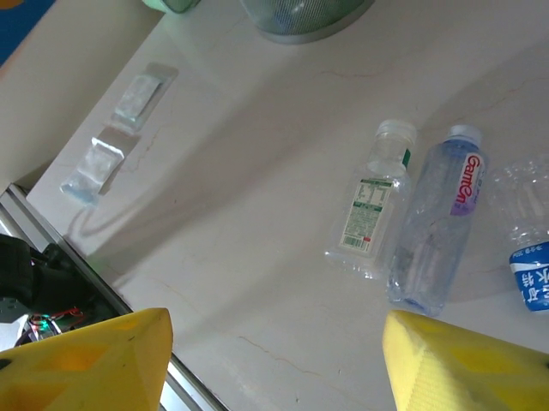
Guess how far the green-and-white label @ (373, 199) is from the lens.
Somewhere near 30.8 centimeters.

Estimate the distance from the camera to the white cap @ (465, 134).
Maybe 31.8 centimeters.

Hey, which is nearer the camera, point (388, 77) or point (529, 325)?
It's point (529, 325).

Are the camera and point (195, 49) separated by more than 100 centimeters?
nope

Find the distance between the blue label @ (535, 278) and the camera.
It's 25.0 centimeters away.

